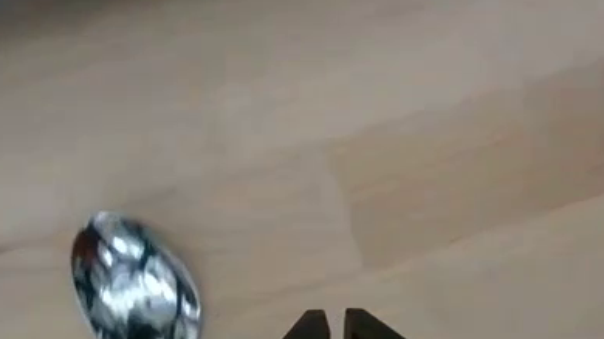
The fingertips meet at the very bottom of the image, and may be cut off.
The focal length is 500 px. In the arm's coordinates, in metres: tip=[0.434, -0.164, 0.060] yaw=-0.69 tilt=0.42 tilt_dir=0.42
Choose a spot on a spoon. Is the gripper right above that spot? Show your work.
Spoon: at (132, 280)
Where the gripper would land: (276, 307)
Gap right in the picture ≈ -0.045 m
Gap up in the picture ≈ 0.009 m
Picture right, in the arm's axes = (cos(yaw), sin(yaw)) = (cos(-0.69), sin(-0.69)) = (0.771, -0.637)
Picture up, in the arm's axes = (-sin(yaw), cos(yaw)) = (0.637, 0.771)
Move = gap right × picture right + gap up × picture up = -0.045 × (0.771, -0.637) + 0.009 × (0.637, 0.771) = (-0.029, 0.036) m
Target = tip + move = (0.434, -0.164) + (-0.029, 0.036) = (0.405, -0.128) m
Distance to move = √((-0.029)² + 0.036²) = 0.046 m
Lined up (within 0.02 m)? 0.046 ≥ 0.02, so no
